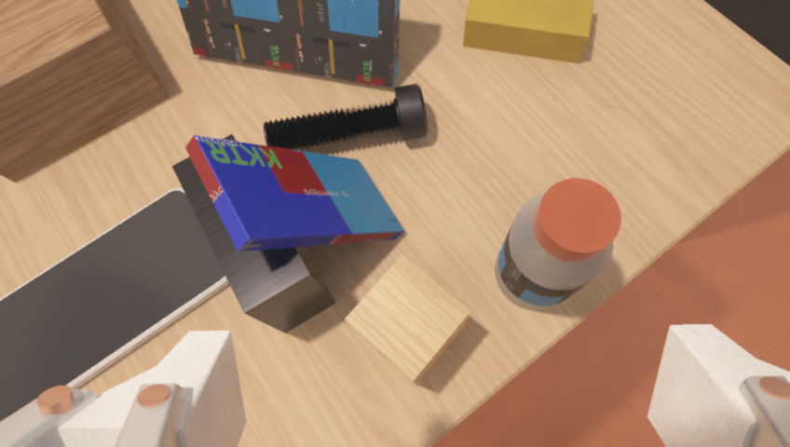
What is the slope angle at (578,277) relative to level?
roughly 65 deg
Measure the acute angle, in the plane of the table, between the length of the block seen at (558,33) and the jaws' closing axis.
roughly 14 deg
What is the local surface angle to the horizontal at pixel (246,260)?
roughly 0 deg
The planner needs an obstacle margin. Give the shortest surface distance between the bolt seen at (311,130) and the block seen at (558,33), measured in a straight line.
roughly 51 mm
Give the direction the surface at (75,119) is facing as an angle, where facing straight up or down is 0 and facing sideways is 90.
roughly 90 deg
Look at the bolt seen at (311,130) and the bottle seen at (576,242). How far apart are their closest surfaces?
roughly 75 mm
